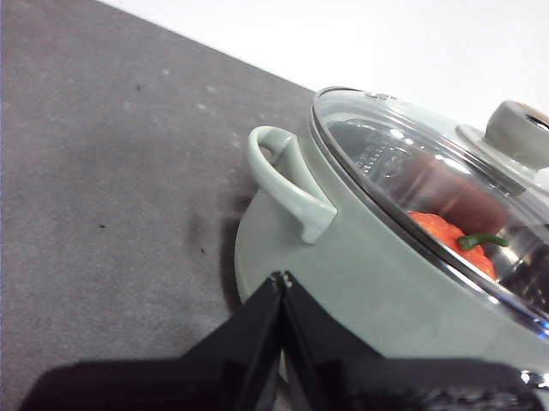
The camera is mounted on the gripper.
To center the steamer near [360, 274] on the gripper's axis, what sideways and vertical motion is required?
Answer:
36 mm to the right, then 23 mm down.
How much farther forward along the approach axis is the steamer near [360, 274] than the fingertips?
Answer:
54 mm.
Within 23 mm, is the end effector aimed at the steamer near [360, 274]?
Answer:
No.
